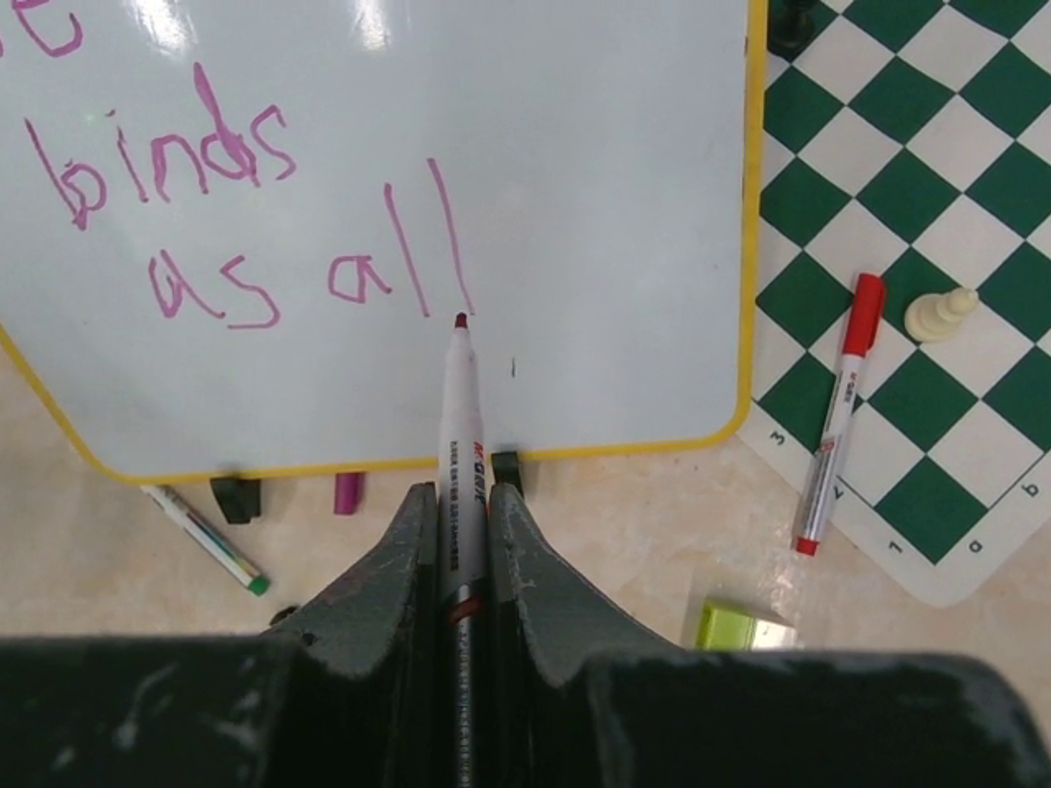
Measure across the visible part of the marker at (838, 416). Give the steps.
Physical size ~ 14.0 cm
Edges: (803, 552), (875, 275)
Size in pixels = sqrt((875 - 803)**2 + (552 - 275)**2) = 286 px
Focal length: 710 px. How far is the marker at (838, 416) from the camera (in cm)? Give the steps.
Distance = focal length * physical size / size in pixels = 710 * 14.0 / 286 = 34.8 cm
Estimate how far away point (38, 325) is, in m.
0.33
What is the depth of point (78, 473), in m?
0.43
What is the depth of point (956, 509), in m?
0.34
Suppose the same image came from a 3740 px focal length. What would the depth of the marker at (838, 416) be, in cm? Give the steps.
Distance = focal length * physical size / size in pixels = 3740 * 14.0 / 286 = 183.1 cm
